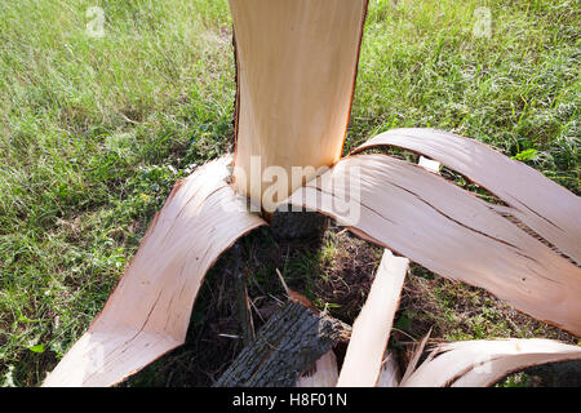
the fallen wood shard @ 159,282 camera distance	1.130 meters
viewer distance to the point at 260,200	1.226 meters
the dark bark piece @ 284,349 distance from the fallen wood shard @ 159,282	0.356 meters
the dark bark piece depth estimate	1.049 meters
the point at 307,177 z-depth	1.173 meters
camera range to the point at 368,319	1.102 meters
